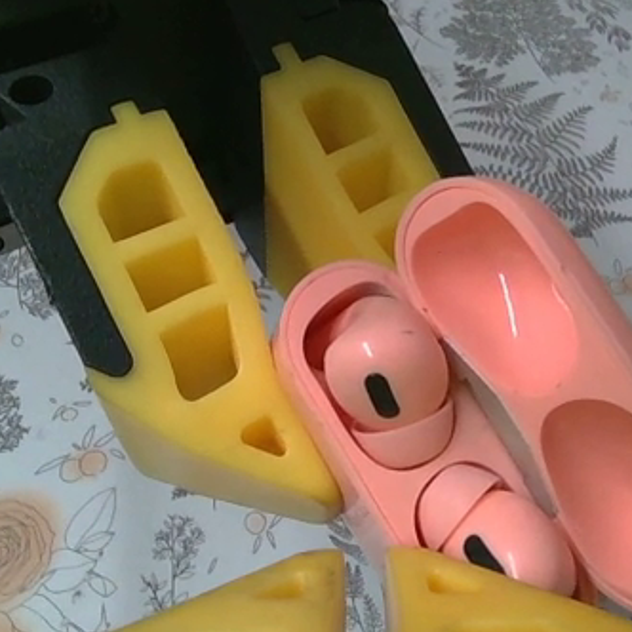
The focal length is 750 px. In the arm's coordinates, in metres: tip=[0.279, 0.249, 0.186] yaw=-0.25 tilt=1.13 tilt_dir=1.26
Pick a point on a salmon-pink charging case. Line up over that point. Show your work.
Salmon-pink charging case: pixel (570, 410)
Spot straight below the gripper: below the picture
Offset right in the picture ≈ 0.022 m
Offset up in the picture ≈ 0.015 m
Picture right, in the arm's axes = (cos(yaw), sin(yaw)) = (cos(-0.25), sin(-0.25)) = (0.969, -0.247)
Picture up, in the arm's axes = (-sin(yaw), cos(yaw)) = (0.247, 0.969)
Move = offset right × picture right + offset up × picture up = 0.022 × (0.969, -0.247) + 0.015 × (0.247, 0.969) = (0.025, 0.009) m
New position = tip + move = (0.279, 0.249) + (0.025, 0.009) = (0.304, 0.258) m
Length of the move = √(0.025² + 0.009²) = 0.027 m
Already lined up (within 0.02 m)? 0.027 ≥ 0.02, so no
